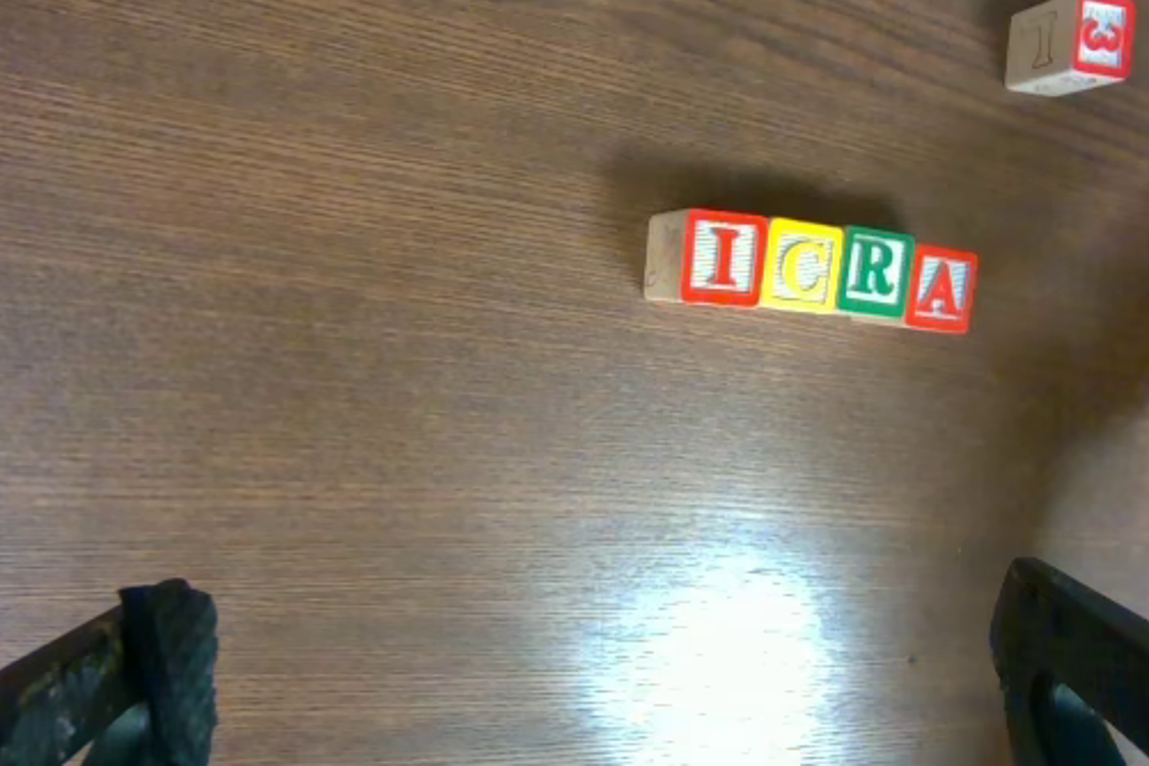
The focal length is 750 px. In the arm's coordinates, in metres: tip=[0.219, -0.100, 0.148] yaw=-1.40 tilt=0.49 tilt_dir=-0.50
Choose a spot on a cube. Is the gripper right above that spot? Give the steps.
Cube: at (943, 269)
Spot straight below the gripper: (426, 416)
Offset right in the image ≈ 0.183 m
Offset up in the image ≈ 0.053 m
Image right, in the arm's axes = (cos(yaw), sin(yaw)) = (cos(-1.40), sin(-1.40)) = (0.170, -0.985)
Image up, in the arm's axes = (-sin(yaw), cos(yaw)) = (0.985, 0.170)
Move = offset right * image right + offset up * image up = 0.183 * (0.170, -0.985) + 0.053 * (0.985, 0.170) = (0.083, -0.171) m
Goal = tip + move = (0.219, -0.100) + (0.083, -0.171) = (0.302, -0.271) m
Distance to move = sqrt(0.083^2 + (-0.171)^2) = 0.190 m
Lined up (within 0.02 m)? 0.190 >= 0.02, so no
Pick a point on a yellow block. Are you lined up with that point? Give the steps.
Yellow block: at (801, 253)
Spot straight below the gripper: (426, 416)
Offset right in the image ≈ 0.122 m
Offset up in the image ≈ 0.056 m
Image right, in the arm's axes = (cos(yaw), sin(yaw)) = (cos(-1.40), sin(-1.40)) = (0.170, -0.985)
Image up, in the arm's axes = (-sin(yaw), cos(yaw)) = (0.985, 0.170)
Move = offset right * image right + offset up * image up = 0.122 * (0.170, -0.985) + 0.056 * (0.985, 0.170) = (0.076, -0.111) m
Goal = tip + move = (0.219, -0.100) + (0.076, -0.111) = (0.295, -0.211) m
Distance to move = sqrt(0.076^2 + (-0.111)^2) = 0.135 m
Lined up (within 0.02 m)? 0.135 >= 0.02, so no
